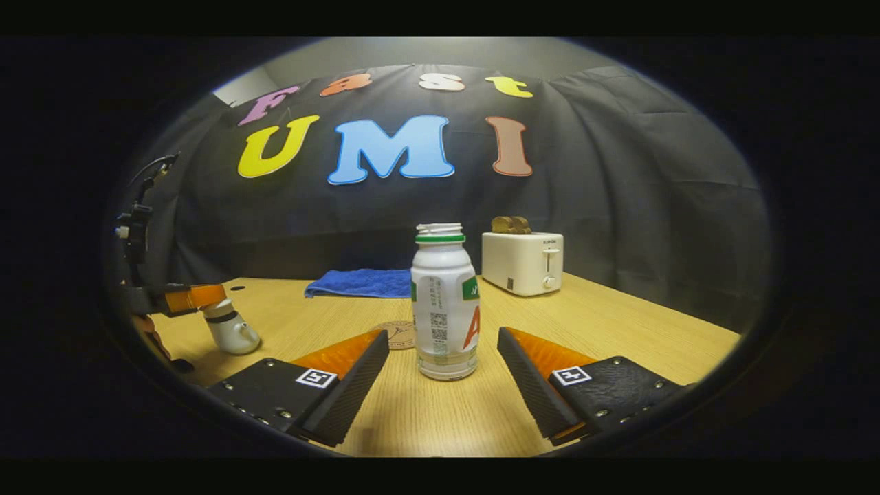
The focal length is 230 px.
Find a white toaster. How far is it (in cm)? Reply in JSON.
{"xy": [520, 255], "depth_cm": 40.3}
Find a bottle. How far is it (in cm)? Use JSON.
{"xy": [444, 298], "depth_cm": 15.7}
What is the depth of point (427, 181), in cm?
57.6
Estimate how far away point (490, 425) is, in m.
0.124
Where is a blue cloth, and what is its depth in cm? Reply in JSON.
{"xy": [365, 282], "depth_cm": 49.9}
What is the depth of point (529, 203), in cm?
61.5
